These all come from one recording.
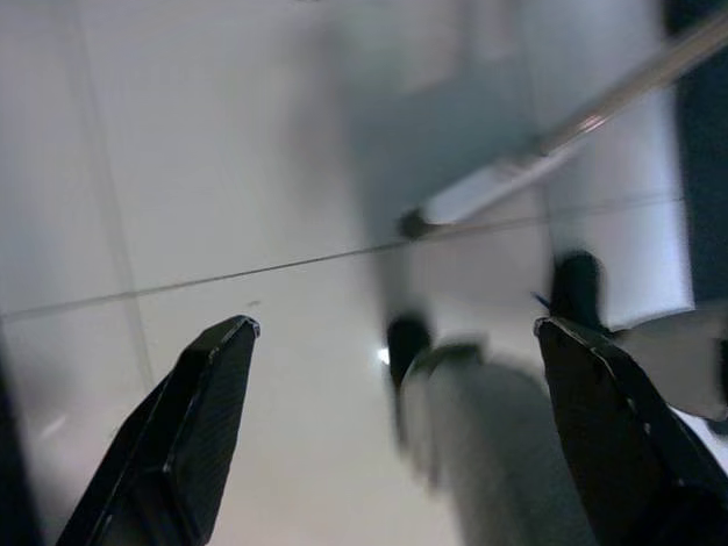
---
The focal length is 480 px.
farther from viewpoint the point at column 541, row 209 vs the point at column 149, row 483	The point at column 541, row 209
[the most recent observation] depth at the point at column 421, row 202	629 mm
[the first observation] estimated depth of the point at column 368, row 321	630 mm
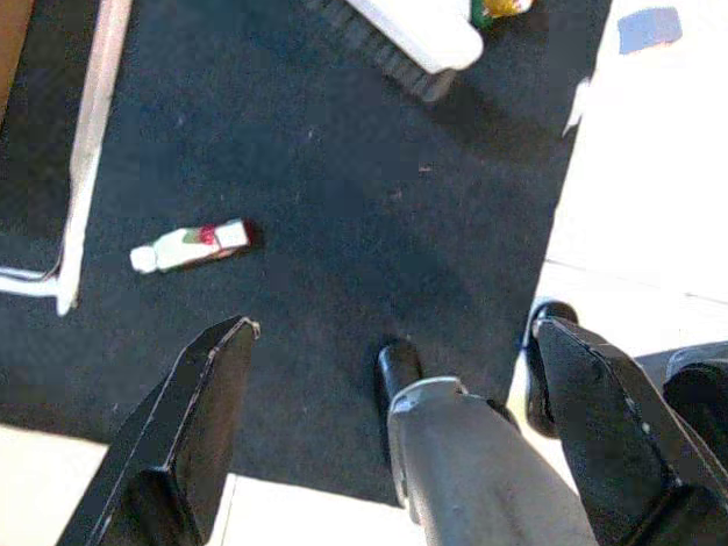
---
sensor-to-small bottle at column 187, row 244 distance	618 mm
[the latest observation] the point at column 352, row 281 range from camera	656 mm
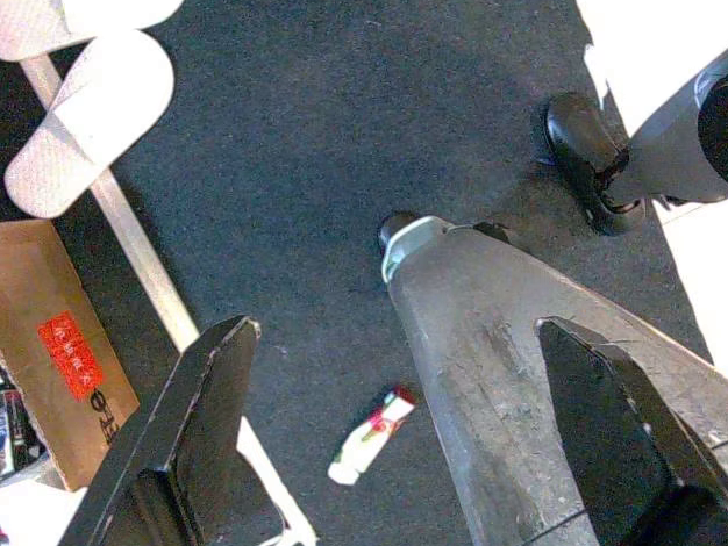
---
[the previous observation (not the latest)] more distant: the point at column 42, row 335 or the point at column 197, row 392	The point at column 42, row 335
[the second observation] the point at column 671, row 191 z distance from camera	690 mm
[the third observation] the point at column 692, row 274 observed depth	638 mm
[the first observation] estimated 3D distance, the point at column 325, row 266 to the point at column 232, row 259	125 mm
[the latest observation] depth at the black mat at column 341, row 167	604 mm
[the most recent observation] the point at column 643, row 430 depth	71 mm
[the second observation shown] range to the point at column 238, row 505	695 mm
